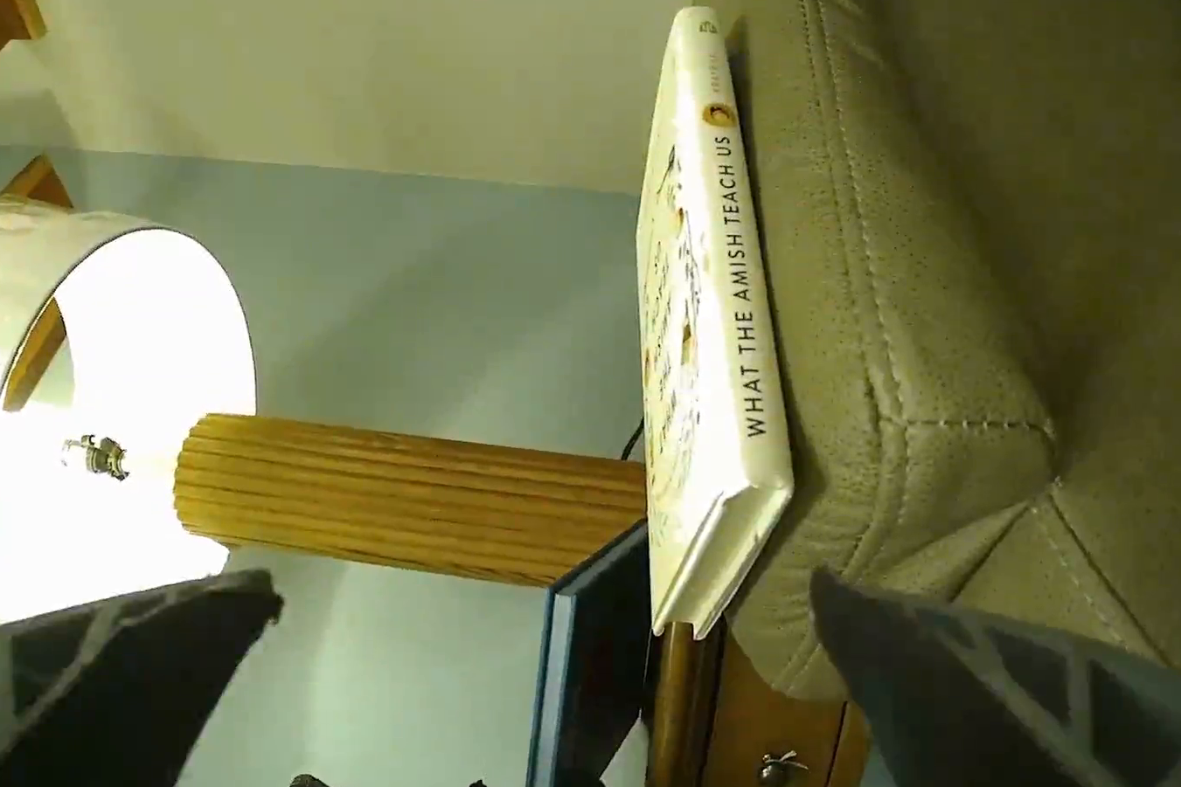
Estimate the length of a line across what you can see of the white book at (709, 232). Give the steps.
Physical size: about 20.8 cm
Edges: (700, 6), (725, 611)
Size in the image = sqrt((725 - 700)^2 + (611 - 6)^2) = 606 px
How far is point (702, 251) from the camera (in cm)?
24.4
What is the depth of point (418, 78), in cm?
140.1
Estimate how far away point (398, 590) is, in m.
1.080
